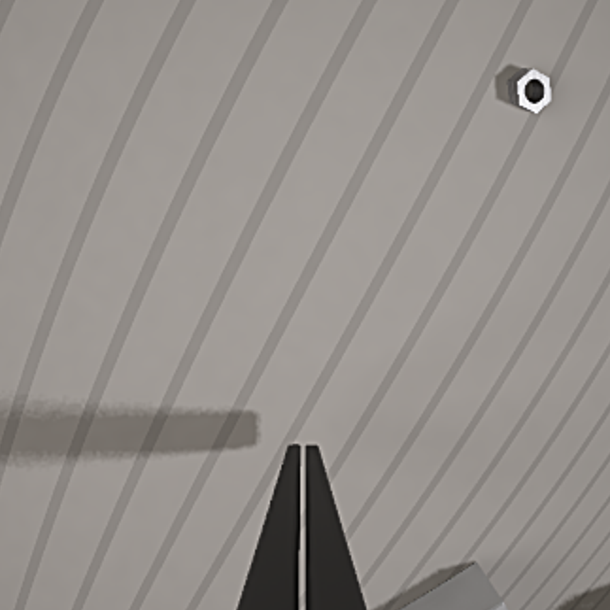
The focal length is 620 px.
How far away from the viewer does the nut at pixel [539, 89] sit? [inches] A rough figure will do. Reply in plain English. Looks like 5 inches.
What translation, sideways and vertical only, points the jaws at the nut at pixel [539, 89]? [inches] A rough figure will do. Reply in plain English. Adjust 2 inches right and 3 inches up.
